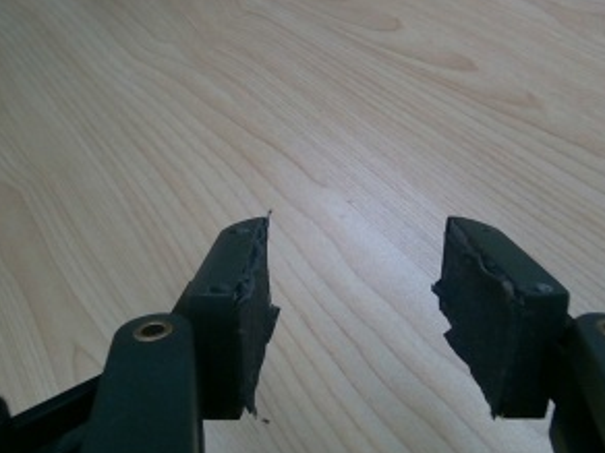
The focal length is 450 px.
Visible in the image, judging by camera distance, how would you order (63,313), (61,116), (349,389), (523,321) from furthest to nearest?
1. (61,116)
2. (63,313)
3. (349,389)
4. (523,321)

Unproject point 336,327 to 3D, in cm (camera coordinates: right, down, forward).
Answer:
(1.3, 3.9, 17.2)

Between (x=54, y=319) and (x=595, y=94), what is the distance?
0.260 metres

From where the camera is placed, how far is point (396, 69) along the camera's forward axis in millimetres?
226

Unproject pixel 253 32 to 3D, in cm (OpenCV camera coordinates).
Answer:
(-2.9, -11.5, 26.7)

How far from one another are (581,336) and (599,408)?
0.47 inches

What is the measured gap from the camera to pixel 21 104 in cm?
28.8

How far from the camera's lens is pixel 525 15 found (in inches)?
8.76

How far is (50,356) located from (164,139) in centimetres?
11.8

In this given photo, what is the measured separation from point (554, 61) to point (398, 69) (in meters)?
0.072

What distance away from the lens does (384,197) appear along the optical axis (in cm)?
19.3

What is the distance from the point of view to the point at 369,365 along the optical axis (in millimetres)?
162

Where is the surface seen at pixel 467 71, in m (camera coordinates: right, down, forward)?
(0.080, -0.075, 0.215)

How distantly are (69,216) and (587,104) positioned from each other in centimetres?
25.1

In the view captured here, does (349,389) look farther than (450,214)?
No

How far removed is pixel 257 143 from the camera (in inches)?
8.87

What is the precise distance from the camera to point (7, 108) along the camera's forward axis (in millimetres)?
290

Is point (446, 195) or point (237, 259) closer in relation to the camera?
point (237, 259)

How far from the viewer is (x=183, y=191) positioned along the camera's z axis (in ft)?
0.730

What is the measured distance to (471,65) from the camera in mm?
216

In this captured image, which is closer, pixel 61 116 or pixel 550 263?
pixel 550 263

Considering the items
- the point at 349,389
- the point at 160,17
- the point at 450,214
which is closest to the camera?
the point at 349,389

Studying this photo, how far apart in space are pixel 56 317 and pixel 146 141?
9.9cm
